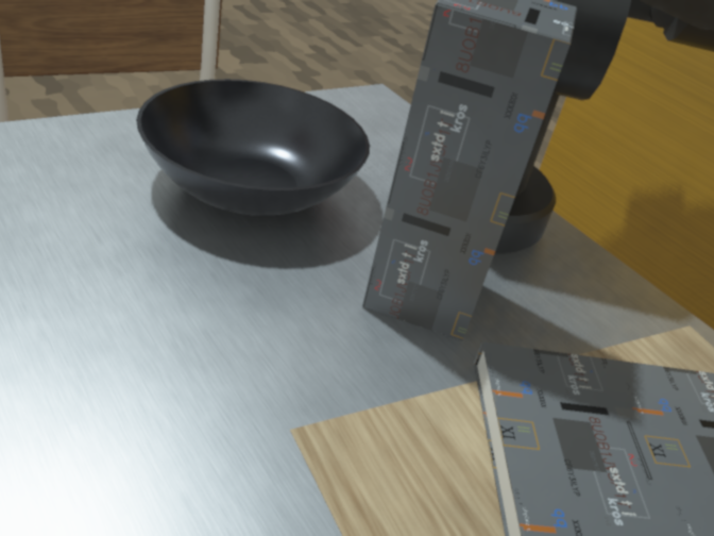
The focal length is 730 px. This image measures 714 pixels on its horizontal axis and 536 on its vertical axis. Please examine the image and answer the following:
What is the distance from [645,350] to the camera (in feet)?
1.613

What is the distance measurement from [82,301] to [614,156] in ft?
2.467

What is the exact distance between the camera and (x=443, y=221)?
1.385 feet

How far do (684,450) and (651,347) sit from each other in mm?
113

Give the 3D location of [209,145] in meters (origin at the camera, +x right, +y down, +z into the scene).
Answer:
(-0.118, -0.099, 0.587)

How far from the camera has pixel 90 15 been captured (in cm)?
127.2

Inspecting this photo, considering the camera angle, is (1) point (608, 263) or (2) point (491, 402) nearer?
(2) point (491, 402)

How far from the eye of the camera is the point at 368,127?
27.16 inches

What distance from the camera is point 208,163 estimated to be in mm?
575

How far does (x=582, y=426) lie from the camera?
39.5 cm

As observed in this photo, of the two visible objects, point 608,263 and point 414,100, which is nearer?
point 414,100

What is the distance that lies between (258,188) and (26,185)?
0.174m

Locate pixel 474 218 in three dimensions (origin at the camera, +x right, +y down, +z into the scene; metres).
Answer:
(0.067, -0.028, 0.415)

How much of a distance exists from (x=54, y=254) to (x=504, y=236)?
311 mm

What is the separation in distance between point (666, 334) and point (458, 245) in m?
0.190

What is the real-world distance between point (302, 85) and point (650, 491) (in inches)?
104.59

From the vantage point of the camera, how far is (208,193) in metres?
0.485

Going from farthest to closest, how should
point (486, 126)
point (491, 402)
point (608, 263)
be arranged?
point (608, 263), point (491, 402), point (486, 126)

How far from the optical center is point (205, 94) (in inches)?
23.18

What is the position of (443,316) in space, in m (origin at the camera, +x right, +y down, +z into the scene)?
(0.055, 0.031, 0.459)

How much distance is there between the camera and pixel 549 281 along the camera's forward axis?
53.9 cm

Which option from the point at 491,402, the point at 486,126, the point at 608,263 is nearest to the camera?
the point at 486,126
